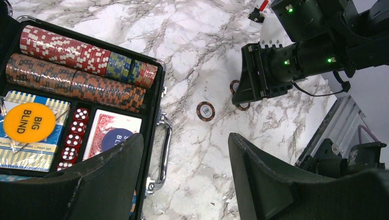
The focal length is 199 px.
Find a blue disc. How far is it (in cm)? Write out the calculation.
Location: (114, 137)
Edges: (101, 144), (126, 130)
Apparent size = √((126 − 101)² + (144 − 130)²) = 29 px
Real size ≈ 3.8 cm
Distance from the camera = focal length × real size / apparent size = 199 × 3.8 / 29 = 26.1 cm
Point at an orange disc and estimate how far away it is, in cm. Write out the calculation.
Location: (28, 122)
Edges: (29, 102), (29, 143)
Apparent size = 143 − 102 = 41 px
Real size ≈ 4.8 cm
Distance from the camera = focal length × real size / apparent size = 199 × 4.8 / 41 = 23.3 cm
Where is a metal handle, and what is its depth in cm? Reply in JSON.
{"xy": [163, 151], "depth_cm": 32.8}
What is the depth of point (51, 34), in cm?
26.0
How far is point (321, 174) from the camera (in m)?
0.456
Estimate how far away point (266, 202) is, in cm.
7.3
